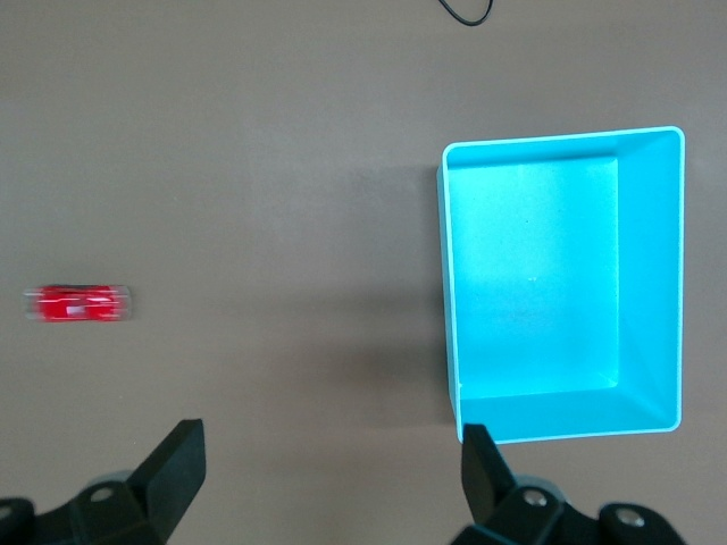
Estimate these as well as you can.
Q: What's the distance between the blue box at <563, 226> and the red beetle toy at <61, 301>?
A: 24.6 in
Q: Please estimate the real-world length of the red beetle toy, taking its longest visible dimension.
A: 5.3 in
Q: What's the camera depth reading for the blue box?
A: 21.4 in
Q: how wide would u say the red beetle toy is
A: 1.7 in
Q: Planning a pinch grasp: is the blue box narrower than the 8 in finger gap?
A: No
